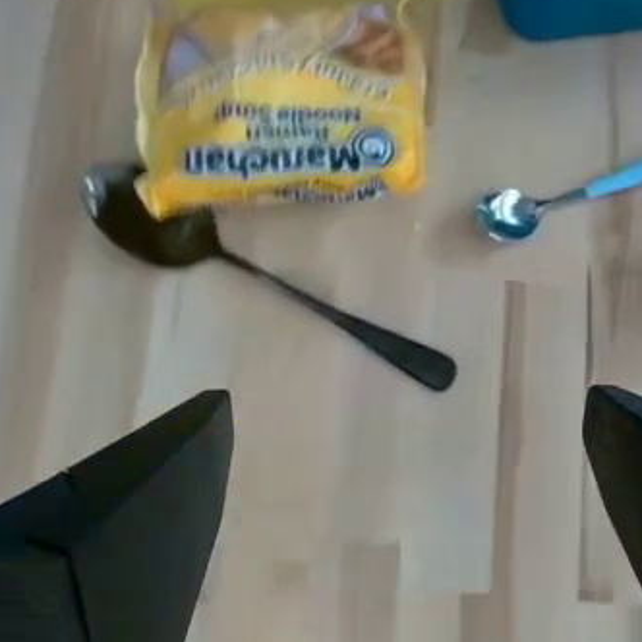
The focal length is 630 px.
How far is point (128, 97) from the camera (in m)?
0.34
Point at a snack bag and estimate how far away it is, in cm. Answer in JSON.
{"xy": [281, 93], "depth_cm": 29.2}
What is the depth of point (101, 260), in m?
0.32
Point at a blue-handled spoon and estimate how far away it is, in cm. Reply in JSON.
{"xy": [509, 211], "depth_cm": 31.8}
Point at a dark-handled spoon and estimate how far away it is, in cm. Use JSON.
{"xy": [175, 242], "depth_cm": 31.2}
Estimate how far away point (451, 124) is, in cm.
34.3
